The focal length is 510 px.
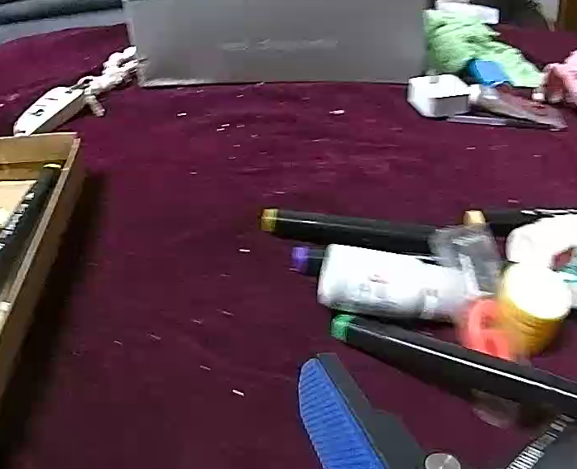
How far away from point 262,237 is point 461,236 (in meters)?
0.126

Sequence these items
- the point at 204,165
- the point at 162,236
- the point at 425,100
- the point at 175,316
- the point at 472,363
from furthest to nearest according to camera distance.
1. the point at 425,100
2. the point at 204,165
3. the point at 162,236
4. the point at 175,316
5. the point at 472,363

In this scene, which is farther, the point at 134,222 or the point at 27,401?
the point at 134,222

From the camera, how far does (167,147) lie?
40.0 cm

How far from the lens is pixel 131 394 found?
9.15 inches

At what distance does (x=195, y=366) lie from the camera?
0.814 ft

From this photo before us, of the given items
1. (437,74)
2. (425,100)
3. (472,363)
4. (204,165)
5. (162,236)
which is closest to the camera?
(472,363)

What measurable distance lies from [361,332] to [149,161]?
22.4 centimetres

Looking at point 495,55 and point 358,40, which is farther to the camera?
point 495,55

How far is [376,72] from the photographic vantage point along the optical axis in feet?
1.554

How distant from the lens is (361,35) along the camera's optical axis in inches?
17.62

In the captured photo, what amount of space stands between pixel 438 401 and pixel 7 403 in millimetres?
216

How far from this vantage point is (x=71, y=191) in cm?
32.6

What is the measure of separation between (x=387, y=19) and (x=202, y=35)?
6.85 inches

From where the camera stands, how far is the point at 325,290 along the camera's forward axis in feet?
0.854

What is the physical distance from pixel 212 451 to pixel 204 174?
216mm

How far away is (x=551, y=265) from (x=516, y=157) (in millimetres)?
149

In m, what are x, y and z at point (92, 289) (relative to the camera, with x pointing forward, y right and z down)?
(0.282, -0.114, 0.033)

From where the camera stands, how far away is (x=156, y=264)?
0.301 metres

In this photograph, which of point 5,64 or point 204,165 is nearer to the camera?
point 204,165

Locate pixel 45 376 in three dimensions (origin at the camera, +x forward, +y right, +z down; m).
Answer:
(0.234, -0.122, 0.075)

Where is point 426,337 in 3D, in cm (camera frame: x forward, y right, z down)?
(24.2, 7.0, 4.9)

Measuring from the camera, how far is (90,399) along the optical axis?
228 millimetres
